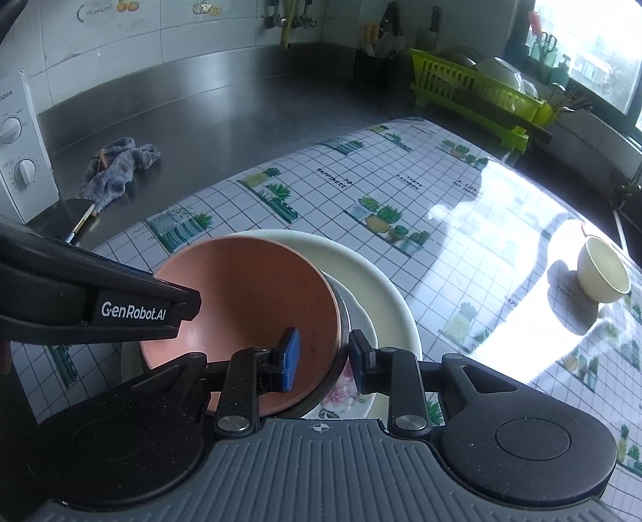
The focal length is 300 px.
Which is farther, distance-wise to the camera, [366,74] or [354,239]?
[366,74]

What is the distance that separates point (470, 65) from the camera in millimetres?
658

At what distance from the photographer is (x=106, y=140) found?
1.694 feet

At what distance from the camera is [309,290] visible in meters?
0.16

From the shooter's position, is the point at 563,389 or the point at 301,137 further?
the point at 301,137

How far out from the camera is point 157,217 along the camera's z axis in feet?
1.01

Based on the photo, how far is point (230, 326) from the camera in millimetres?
174

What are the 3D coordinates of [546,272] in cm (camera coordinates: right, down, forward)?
(32.1, 0.6, 34.4)

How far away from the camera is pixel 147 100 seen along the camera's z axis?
0.61 meters

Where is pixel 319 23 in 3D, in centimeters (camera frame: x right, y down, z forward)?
(-1.3, -91.9, 85.3)

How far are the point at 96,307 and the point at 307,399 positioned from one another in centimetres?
9.0

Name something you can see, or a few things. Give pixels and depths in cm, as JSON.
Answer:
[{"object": "large white plate", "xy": [373, 273], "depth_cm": 25.5}, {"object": "smaller floral plate", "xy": [345, 394], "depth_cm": 17.4}]

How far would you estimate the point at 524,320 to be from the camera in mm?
285

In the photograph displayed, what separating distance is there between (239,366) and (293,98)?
31.05 inches

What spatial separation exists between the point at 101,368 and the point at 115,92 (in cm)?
71.1

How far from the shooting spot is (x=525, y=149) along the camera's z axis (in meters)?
0.73

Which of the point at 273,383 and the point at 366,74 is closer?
the point at 273,383

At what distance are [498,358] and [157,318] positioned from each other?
29.0cm
